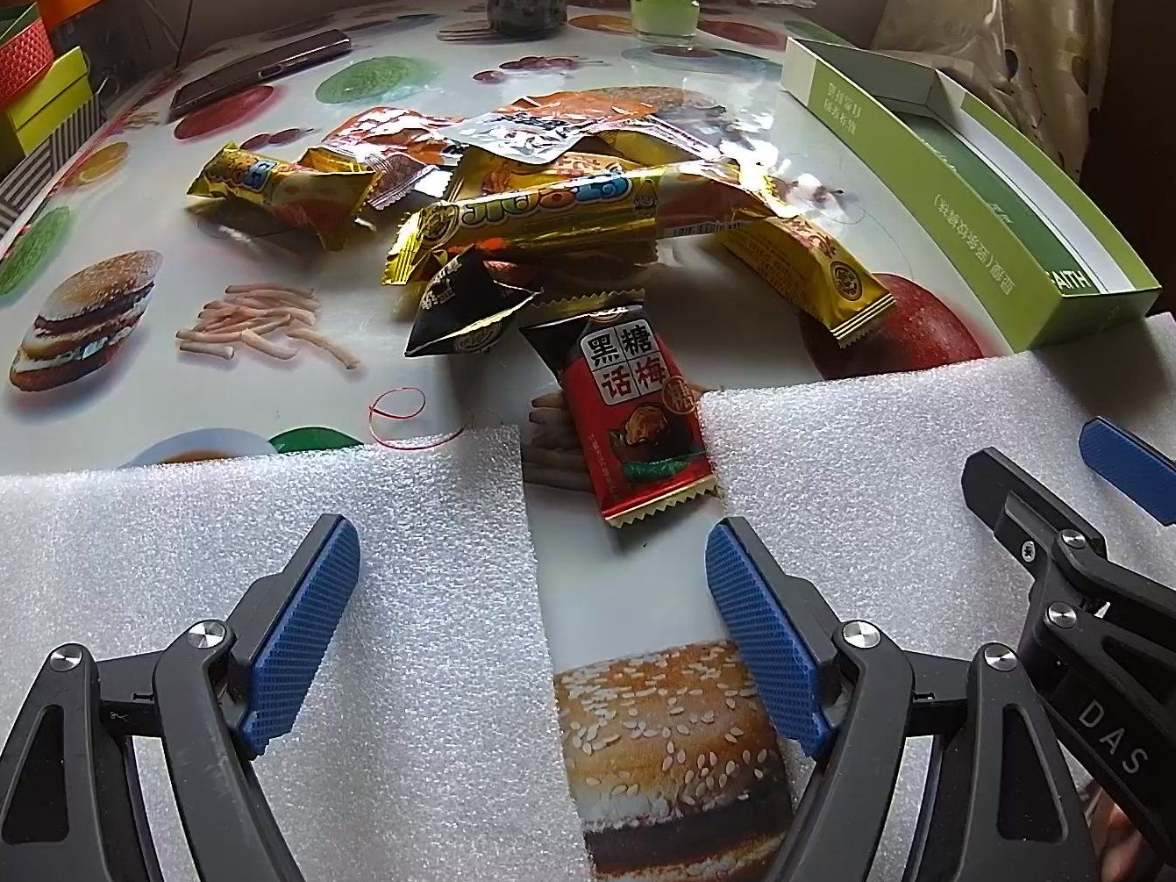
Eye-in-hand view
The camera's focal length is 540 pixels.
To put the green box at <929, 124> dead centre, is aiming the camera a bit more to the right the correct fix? yes
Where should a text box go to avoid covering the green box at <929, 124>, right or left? left
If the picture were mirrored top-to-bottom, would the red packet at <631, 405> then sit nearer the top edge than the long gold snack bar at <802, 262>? yes
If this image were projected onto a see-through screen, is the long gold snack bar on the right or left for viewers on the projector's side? right
